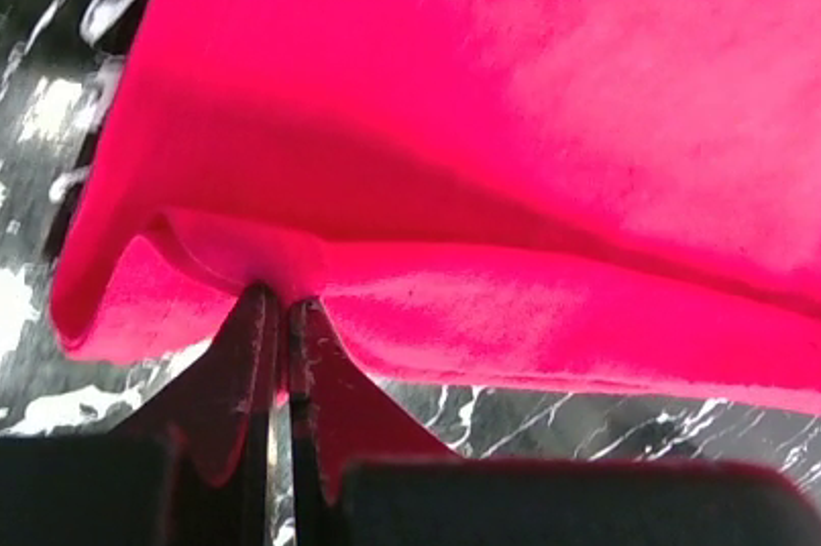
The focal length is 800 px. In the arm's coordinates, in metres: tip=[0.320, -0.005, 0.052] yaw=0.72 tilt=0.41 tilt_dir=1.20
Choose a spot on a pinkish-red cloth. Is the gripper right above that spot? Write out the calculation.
Pinkish-red cloth: at (540, 53)
Spot straight below the gripper: (227, 193)
Offset right in the picture: about 0.077 m
Offset up in the picture: about 0.021 m
Picture right, in the arm's axes = (cos(yaw), sin(yaw)) = (cos(0.72), sin(0.72)) = (0.752, 0.659)
Picture up, in the arm's axes = (-sin(yaw), cos(yaw)) = (-0.659, 0.752)
Move = offset right * picture right + offset up * picture up = 0.077 * (0.752, 0.659) + 0.021 * (-0.659, 0.752) = (0.044, 0.067) m
New position = tip + move = (0.320, -0.005) + (0.044, 0.067) = (0.364, 0.062) m
Distance to move = sqrt(0.044^2 + 0.067^2) = 0.080 m
Lined up (within 0.02 m)? 0.080 >= 0.02, so no
